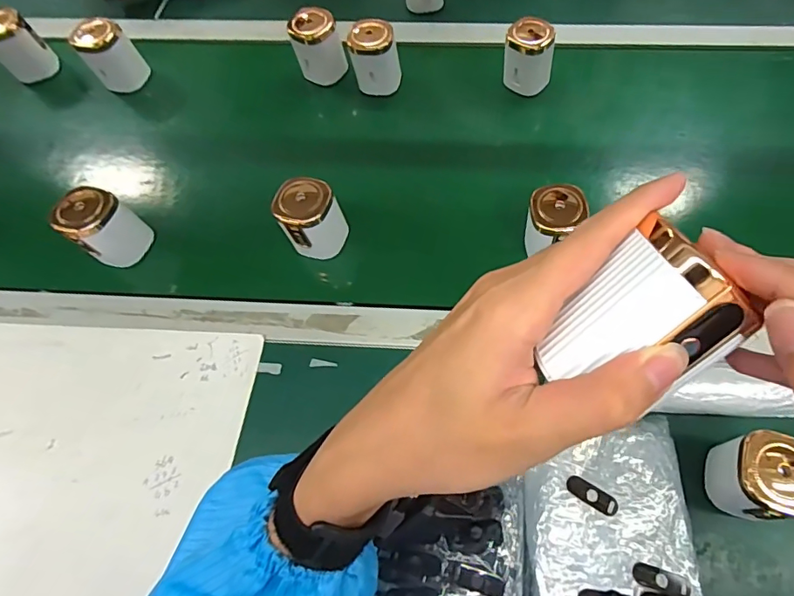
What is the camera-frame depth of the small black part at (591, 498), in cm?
37.8
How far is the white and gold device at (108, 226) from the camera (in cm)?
50.8
